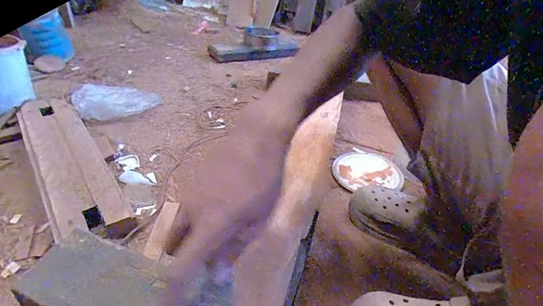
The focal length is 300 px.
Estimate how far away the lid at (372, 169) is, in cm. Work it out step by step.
Opposite edges: (332, 173), (400, 171)
Actual size: about 18.5 cm
Size in the image = sqrt((400 - 332)^2 + (173 - 171)^2) = 68 px
Distance from the camera = focal length * actual size / size in the image = 300 * 18.5 / 68 = 81.6 cm
